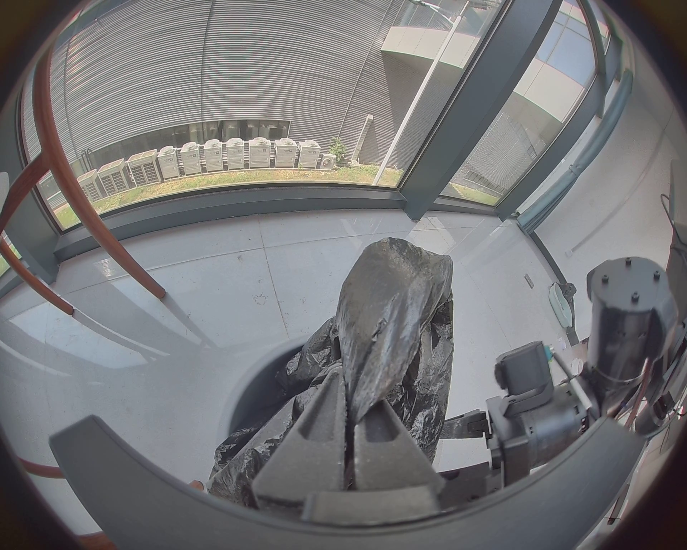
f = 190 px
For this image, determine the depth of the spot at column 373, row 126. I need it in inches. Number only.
21.1
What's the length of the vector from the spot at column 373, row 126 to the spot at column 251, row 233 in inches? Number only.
21.4
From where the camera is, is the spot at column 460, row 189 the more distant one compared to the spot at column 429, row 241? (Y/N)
Y
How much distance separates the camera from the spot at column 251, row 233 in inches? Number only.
20.0
